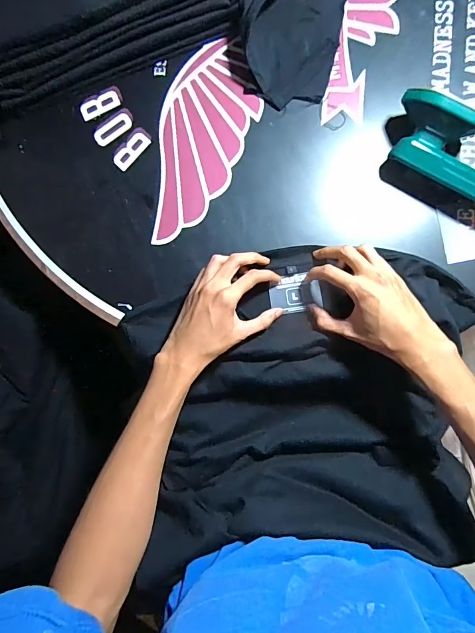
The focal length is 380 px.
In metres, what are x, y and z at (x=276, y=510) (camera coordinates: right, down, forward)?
(0.044, 0.224, 0.439)

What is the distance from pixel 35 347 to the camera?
0.625m

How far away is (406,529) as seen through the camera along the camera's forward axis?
0.429 meters

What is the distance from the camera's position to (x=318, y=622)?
29.0 cm

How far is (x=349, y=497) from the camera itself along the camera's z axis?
452 millimetres

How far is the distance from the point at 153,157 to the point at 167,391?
32.8 centimetres

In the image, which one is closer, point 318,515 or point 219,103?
point 318,515

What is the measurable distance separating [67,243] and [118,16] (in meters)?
0.306

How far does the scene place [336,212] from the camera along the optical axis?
50.4 cm

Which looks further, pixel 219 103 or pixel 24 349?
pixel 24 349

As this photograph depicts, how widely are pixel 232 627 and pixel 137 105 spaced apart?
60.7 cm

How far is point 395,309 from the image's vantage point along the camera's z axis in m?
0.409

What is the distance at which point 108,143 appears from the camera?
0.536 metres

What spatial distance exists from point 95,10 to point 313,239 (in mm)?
407

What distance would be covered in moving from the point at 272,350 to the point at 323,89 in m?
0.360

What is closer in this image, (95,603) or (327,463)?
(95,603)

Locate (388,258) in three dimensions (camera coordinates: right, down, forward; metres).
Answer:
(0.188, -0.072, 0.466)

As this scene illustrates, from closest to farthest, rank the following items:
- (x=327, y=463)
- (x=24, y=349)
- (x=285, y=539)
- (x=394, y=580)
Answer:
(x=394, y=580) → (x=285, y=539) → (x=327, y=463) → (x=24, y=349)

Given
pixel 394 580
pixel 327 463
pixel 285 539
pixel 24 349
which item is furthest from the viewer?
pixel 24 349

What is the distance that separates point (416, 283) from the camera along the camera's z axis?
1.532ft

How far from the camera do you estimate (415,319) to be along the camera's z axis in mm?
410

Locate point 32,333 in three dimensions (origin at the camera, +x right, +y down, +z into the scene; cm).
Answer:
(-33.8, 2.7, 61.9)

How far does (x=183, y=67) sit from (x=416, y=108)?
318 mm
